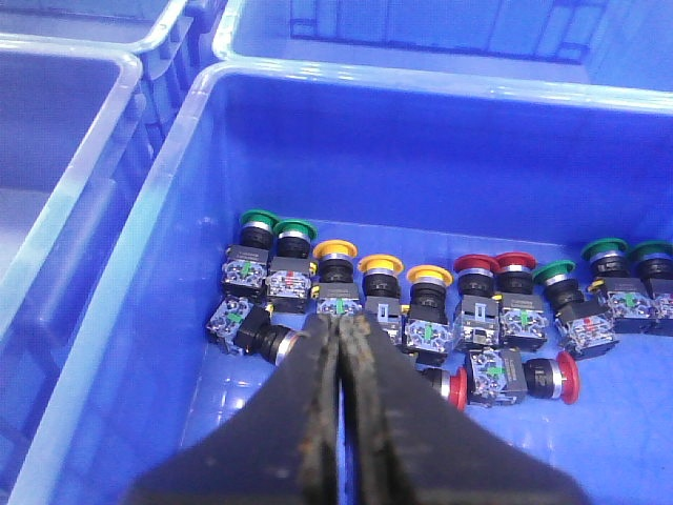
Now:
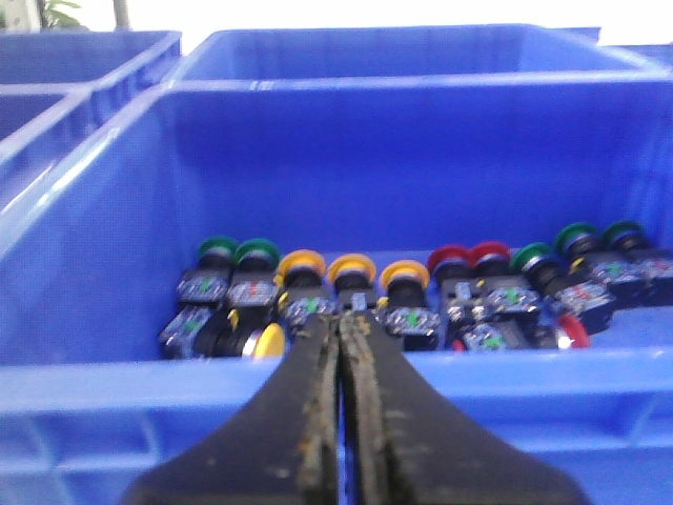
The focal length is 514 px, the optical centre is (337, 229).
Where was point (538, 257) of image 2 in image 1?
[561, 276]
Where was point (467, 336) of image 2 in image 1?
[473, 360]
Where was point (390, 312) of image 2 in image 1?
[409, 323]
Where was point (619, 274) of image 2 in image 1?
[632, 306]
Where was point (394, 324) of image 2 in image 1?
[411, 336]
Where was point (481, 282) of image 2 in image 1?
[499, 297]
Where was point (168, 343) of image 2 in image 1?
[214, 334]
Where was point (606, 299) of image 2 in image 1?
[609, 337]
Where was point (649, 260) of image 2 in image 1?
[664, 295]
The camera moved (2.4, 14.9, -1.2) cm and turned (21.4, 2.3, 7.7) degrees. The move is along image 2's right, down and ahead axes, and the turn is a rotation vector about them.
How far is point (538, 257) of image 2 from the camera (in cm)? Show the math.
In image 1: (561, 276)
Lens distortion: small
Corrected for the turn = (561, 276) rotated by (-21.4, -2.3, -7.7) degrees = (576, 449)
Disparity in y = 449 − 257 = 192 px
Pixels from centre = 449 − 229 = 220 px
Depth = (focal length × move down − pixels from centre × move ahead) ÷ disparity = (514 × 14.9 − 220 × (-1.2)) ÷ 192 = (7658.6 − (-264)) ÷ 192 = 7922.6 ÷ 192 = 41.3 cm
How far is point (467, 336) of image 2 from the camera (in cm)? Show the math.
In image 1: (473, 360)
Lens distortion: small
Corrected for the turn = (473, 360) rotated by (-21.4, -2.3, -7.7) degrees = (507, 571)
Disparity in y = 571 − 336 = 235 px
Pixels from centre = 571 − 229 = 342 px
Depth = (focal length × move down − pixels from centre × move ahead) ÷ disparity = (514 × 14.9 − 342 × (-1.2)) ÷ 235 = (7658.6 − (-410.4)) ÷ 235 = 8069 ÷ 235 = 34.3 cm
